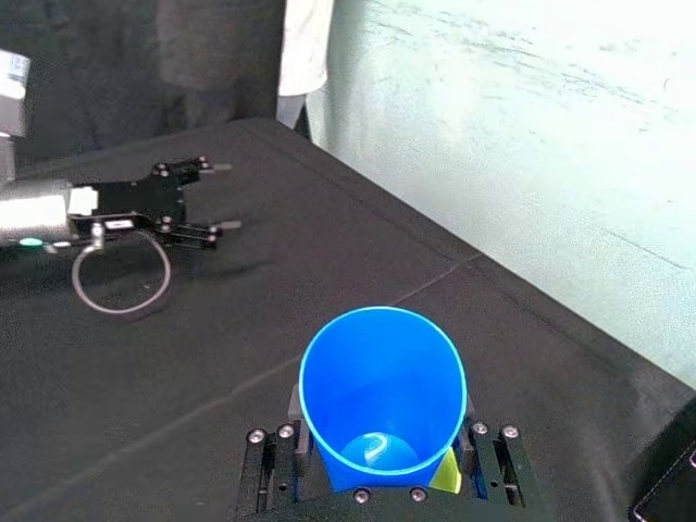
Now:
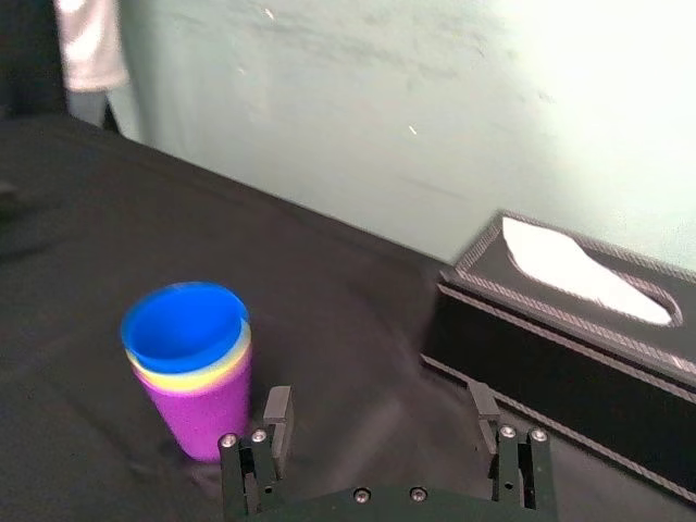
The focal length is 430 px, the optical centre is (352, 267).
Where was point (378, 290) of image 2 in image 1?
[577, 394]
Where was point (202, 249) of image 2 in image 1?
[388, 297]
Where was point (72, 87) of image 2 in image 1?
[282, 92]
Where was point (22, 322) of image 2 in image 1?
[229, 348]
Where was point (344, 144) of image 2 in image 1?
[540, 178]
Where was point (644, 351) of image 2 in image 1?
out of view
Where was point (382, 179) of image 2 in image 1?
[578, 225]
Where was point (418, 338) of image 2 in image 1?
[624, 475]
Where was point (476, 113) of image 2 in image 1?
out of view
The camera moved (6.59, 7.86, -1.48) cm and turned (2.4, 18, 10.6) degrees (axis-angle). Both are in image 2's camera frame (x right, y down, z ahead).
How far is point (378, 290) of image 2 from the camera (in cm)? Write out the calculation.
Match in image 1: (577, 394)
Lens distortion: small
Corrected for the turn = (577, 394) rotated by (-2.4, -18, -10.6) degrees = (445, 371)
Parallax in y = 371 - 290 = 81 px
Pixels from centre = 371 - 267 = 104 px
Depth = (focal length × move down - pixels from centre × move ahead) / parallax = (430 × 7.86 - 104 × (-1.48)) / 81 = (3379.8 - (-153.92)) / 81 = 3533.72 / 81 = 43.6 cm
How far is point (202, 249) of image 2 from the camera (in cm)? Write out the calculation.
Match in image 1: (388, 297)
Lens distortion: small
Corrected for the turn = (388, 297) rotated by (-2.4, -18, -10.6) degrees = (259, 321)
Parallax in y = 321 - 249 = 72 px
Pixels from centre = 321 - 267 = 54 px
Depth = (focal length × move down - pixels from centre × move ahead) / parallax = (430 × 7.86 - 54 × (-1.48)) / 72 = (3379.8 - (-79.92)) / 72 = 3459.72 / 72 = 48.1 cm
